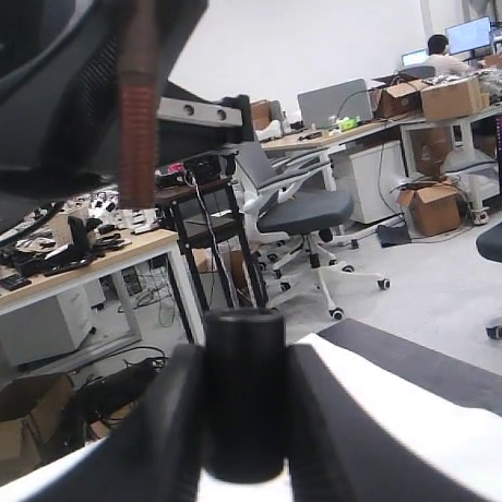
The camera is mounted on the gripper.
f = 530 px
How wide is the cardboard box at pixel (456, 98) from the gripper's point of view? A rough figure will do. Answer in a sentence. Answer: For the cardboard box at pixel (456, 98), the width is 0.2 metres.
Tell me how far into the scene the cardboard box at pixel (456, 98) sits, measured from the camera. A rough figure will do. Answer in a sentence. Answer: From the lens, the cardboard box at pixel (456, 98) is about 2.9 metres away.
